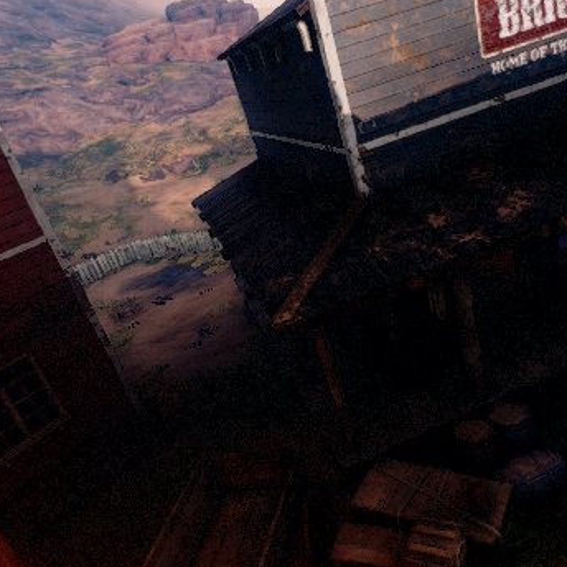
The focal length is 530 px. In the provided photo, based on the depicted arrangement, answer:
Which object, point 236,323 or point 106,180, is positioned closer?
point 236,323

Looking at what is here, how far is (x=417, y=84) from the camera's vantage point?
840 cm

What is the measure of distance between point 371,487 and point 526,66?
723cm

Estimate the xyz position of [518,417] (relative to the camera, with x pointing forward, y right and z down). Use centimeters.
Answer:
(774, 358, 206)

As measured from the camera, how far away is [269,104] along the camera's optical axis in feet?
40.8

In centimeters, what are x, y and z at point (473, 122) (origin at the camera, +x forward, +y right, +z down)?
(883, 320, -266)

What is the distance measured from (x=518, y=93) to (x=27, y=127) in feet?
141

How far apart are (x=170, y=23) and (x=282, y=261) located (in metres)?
55.6

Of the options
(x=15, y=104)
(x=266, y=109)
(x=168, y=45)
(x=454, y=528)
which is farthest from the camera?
(x=168, y=45)

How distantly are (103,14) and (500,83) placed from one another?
225 ft

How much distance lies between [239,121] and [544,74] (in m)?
32.7

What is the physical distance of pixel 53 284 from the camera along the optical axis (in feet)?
32.1

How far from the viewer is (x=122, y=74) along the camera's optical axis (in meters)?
49.2

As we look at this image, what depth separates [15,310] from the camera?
370 inches

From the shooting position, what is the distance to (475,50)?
8466mm

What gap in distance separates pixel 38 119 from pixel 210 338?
36.1 m

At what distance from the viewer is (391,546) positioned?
670cm

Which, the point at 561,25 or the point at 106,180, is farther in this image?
the point at 106,180

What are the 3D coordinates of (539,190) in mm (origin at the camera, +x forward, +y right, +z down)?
(7708, 3805, -1355)

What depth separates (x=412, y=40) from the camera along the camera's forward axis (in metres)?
8.17

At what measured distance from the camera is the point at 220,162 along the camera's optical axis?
34.8 m

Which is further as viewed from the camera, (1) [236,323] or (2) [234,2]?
(2) [234,2]

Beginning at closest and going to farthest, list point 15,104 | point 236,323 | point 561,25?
point 561,25
point 236,323
point 15,104
